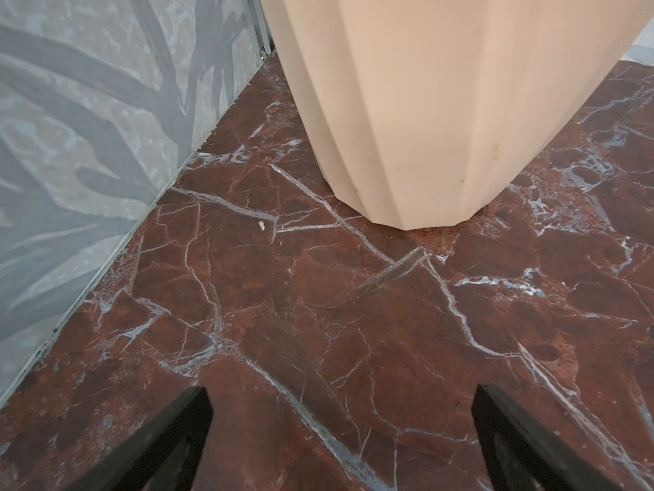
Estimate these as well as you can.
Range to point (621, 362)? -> 150 mm
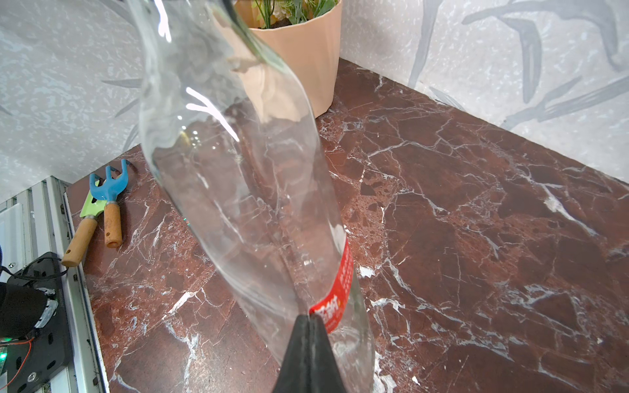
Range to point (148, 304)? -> 330 mm
